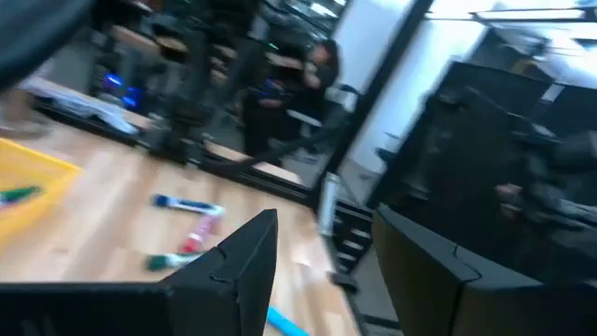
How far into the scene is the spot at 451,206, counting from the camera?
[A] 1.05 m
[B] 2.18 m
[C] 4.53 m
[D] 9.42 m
B
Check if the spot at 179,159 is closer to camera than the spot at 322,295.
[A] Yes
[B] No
B
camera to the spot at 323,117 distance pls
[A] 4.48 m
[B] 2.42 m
B
